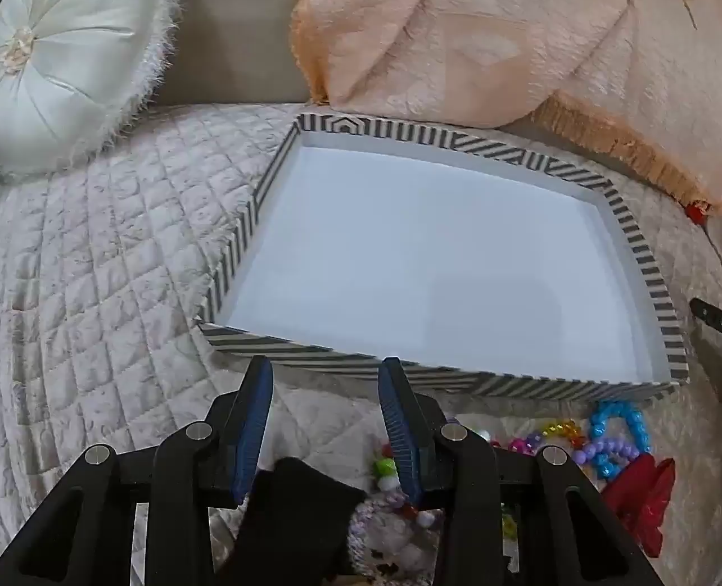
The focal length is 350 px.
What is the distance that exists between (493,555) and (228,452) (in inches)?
2.39

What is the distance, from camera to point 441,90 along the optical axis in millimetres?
339

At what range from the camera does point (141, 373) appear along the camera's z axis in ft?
0.582

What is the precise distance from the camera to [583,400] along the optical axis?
0.182 m

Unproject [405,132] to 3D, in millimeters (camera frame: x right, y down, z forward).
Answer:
(44, -145, 292)

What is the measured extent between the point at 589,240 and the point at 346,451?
0.279 metres

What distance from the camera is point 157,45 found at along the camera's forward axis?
0.260m

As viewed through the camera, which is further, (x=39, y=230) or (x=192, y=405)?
(x=39, y=230)

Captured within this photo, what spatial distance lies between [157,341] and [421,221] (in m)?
0.208

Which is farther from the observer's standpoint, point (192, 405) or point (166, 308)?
point (166, 308)

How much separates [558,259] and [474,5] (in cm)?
28.3

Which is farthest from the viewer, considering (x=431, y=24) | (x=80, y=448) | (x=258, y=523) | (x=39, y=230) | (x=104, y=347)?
(x=431, y=24)

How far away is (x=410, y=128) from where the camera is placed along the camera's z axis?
28.9 cm

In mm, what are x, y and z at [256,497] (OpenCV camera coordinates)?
(-43, 90, 127)

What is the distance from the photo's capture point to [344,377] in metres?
0.190

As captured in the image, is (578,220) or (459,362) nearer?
(459,362)

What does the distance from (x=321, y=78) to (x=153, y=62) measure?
202 mm

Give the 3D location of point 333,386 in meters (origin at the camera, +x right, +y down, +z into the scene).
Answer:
(-0.015, 0.052, 0.187)

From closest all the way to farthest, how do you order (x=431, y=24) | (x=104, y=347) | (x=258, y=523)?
(x=258, y=523), (x=104, y=347), (x=431, y=24)

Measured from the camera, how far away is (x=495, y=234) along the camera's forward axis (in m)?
0.262

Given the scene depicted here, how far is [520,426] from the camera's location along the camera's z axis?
18.0 cm

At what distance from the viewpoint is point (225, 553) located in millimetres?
125

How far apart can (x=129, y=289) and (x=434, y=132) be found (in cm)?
28.8
